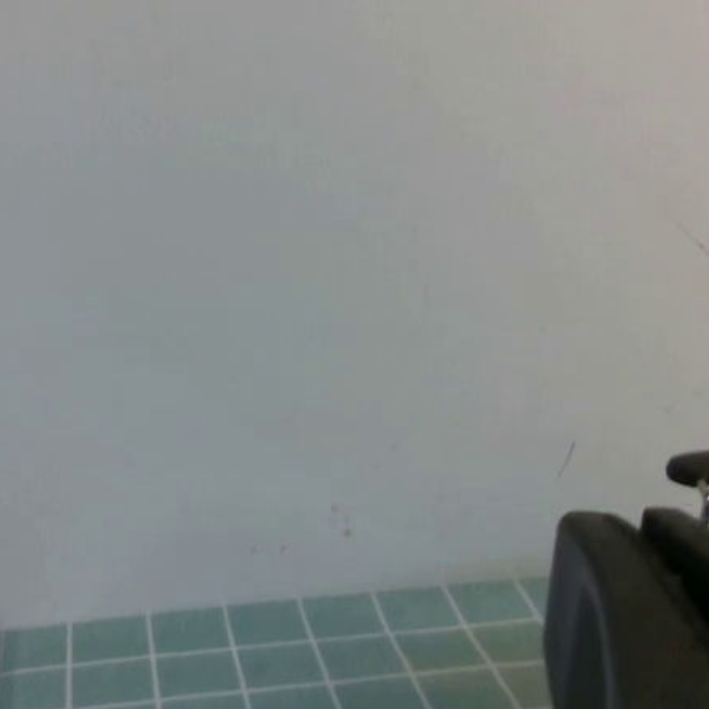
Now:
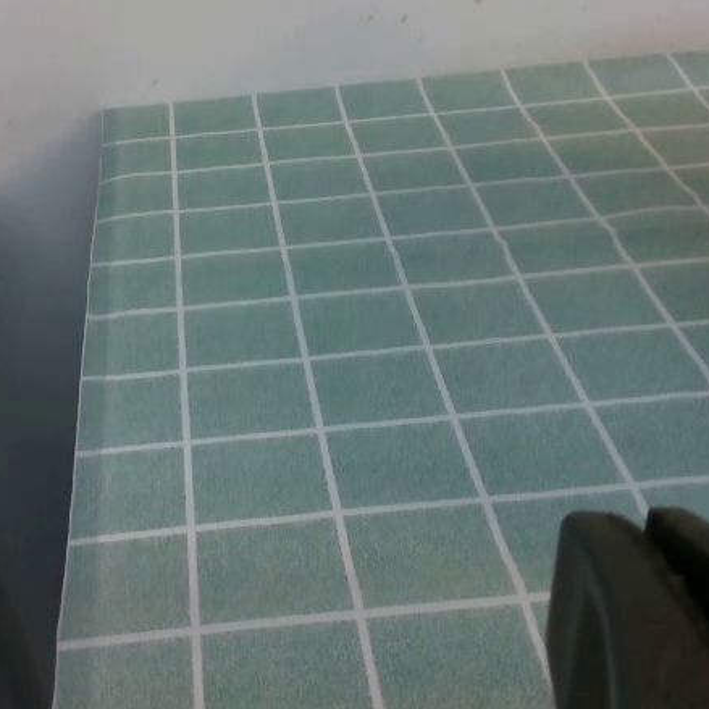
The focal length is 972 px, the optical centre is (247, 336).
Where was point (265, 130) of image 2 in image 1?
[158, 657]
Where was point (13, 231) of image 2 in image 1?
out of view
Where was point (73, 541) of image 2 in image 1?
out of view
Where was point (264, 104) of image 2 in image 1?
[157, 625]
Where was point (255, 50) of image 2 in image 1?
[151, 576]
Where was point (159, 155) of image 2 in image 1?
[54, 688]
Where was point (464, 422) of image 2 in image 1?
out of view
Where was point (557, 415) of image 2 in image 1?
out of view
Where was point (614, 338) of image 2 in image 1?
out of view
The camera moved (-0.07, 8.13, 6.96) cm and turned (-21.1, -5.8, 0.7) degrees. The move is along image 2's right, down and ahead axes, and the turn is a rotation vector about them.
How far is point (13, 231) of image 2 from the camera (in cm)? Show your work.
Match in image 1: out of view, so can't triangulate
Depth by eye ≈ 60.5 cm
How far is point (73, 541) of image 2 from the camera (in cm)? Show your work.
Match in image 1: out of view, so can't triangulate
Depth by eye ≈ 31.0 cm
